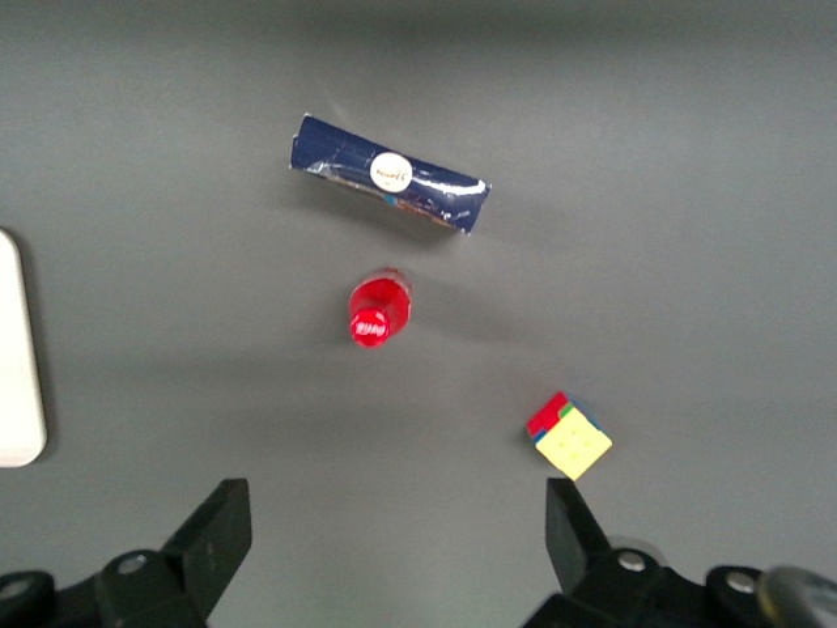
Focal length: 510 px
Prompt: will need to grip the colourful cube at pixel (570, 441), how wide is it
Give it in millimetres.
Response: Around 72 mm

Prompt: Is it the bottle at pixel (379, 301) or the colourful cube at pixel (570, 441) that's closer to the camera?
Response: The bottle

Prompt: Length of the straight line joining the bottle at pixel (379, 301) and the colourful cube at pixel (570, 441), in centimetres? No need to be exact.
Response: Around 26 cm

